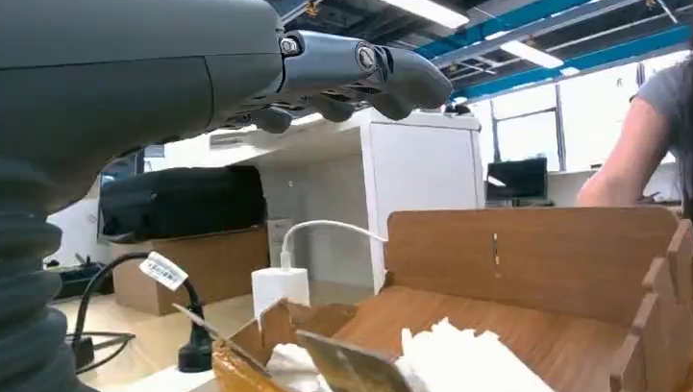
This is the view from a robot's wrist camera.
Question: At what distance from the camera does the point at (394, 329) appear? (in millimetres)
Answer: About 279 mm

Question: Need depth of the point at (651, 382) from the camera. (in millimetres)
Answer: About 148 mm

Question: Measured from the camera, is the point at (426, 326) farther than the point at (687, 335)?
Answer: Yep

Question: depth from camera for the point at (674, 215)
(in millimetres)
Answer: About 202 mm

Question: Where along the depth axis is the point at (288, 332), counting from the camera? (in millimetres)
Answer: About 278 mm

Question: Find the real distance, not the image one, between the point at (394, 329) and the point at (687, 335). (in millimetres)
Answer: About 154 mm

